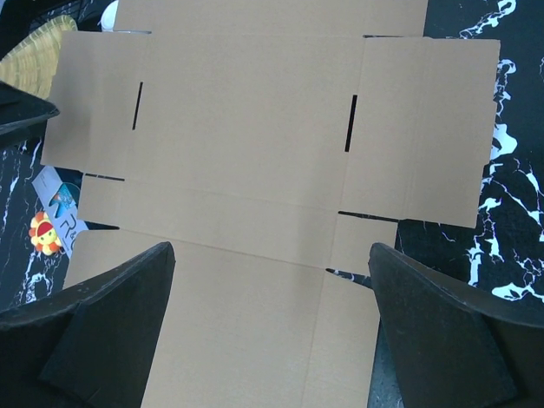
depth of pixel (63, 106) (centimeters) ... 43.1
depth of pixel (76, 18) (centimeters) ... 62.8
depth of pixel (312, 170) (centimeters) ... 36.3
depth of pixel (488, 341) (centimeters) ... 6.6
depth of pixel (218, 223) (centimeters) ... 37.8
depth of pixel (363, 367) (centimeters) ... 30.8
